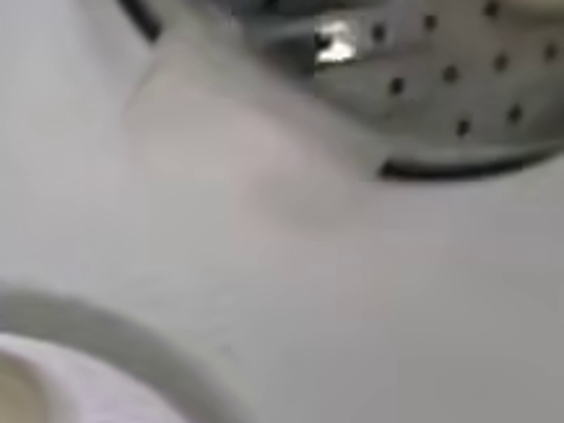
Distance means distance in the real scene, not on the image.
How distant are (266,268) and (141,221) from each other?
74mm

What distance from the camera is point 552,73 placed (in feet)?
1.229

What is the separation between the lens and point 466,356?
19.74 inches

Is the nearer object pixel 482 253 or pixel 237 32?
pixel 237 32

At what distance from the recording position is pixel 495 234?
516mm

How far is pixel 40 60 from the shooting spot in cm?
46.4

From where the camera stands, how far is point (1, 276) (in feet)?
1.456

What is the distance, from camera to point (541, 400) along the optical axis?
51.0 centimetres

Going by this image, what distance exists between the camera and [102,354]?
45.1 centimetres

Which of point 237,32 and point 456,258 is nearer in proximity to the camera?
point 237,32

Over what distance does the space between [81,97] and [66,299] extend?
0.361 ft

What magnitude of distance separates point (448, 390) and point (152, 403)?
17.3cm

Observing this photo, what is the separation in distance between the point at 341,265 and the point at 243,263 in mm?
57

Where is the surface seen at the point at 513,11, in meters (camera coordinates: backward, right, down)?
(-0.373, 0.097, -0.084)

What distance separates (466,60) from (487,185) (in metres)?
0.167

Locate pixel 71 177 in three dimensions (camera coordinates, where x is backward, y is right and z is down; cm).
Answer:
(-46.0, -11.3, -1.8)

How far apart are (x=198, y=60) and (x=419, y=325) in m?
0.263

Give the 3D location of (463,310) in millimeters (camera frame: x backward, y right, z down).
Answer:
(-505, 105, 58)

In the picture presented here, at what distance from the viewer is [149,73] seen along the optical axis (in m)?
0.477

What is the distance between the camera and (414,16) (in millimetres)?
362
